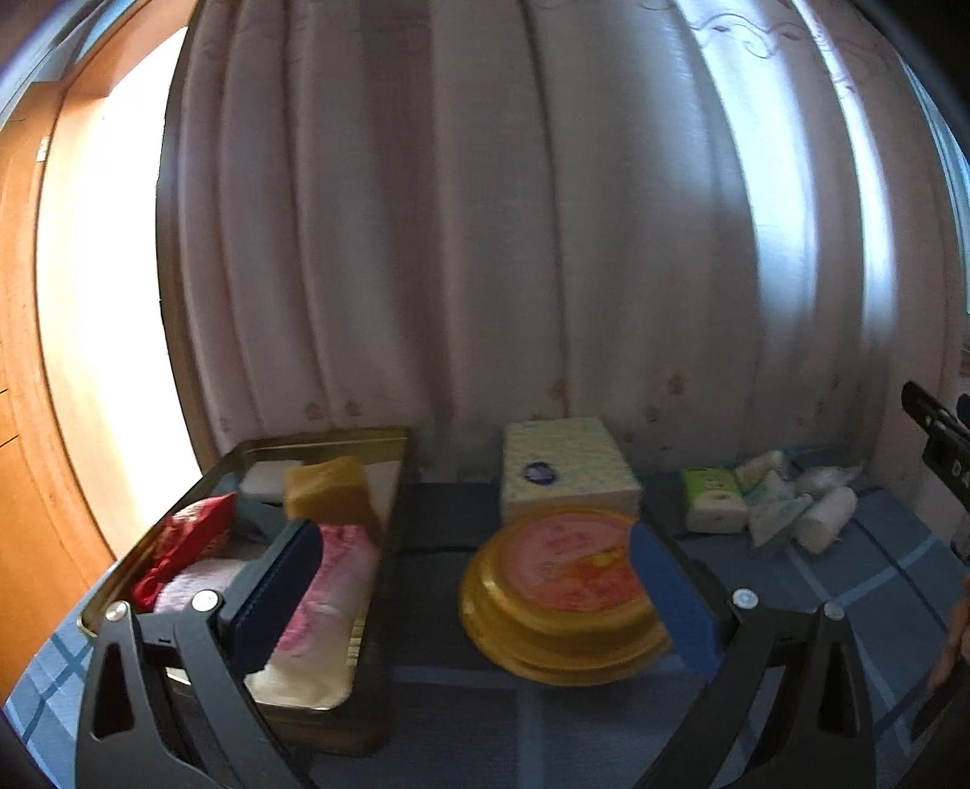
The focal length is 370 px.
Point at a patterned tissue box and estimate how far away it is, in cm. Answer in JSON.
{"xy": [567, 468], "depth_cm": 24.8}
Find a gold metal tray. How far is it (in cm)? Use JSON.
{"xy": [340, 439], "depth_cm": 34.9}
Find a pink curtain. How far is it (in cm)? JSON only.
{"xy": [485, 243], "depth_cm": 26.4}
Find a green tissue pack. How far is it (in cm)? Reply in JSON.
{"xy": [713, 501], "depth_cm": 22.8}
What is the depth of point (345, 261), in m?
0.262
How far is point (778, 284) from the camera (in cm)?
24.9
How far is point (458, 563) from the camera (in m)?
0.239
